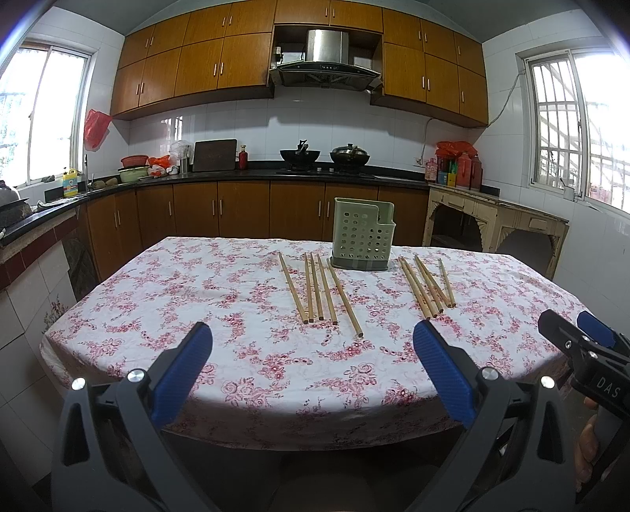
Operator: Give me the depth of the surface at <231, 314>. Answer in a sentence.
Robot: The camera sees the surface at <231, 314> at a depth of 34.3 cm.
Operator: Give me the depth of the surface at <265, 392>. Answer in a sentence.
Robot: The camera sees the surface at <265, 392> at a depth of 22.0 cm.
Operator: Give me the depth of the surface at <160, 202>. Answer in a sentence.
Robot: The camera sees the surface at <160, 202> at a depth of 157.2 cm.
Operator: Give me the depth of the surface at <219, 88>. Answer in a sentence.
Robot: The camera sees the surface at <219, 88> at a depth of 146.0 cm.
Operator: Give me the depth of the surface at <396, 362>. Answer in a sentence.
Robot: The camera sees the surface at <396, 362> at a depth of 26.9 cm.
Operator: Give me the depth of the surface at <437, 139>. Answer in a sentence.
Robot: The camera sees the surface at <437, 139> at a depth of 200.6 cm.
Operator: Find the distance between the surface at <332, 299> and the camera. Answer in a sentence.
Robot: The range from the camera to the surface at <332, 299> is 40.4 cm.
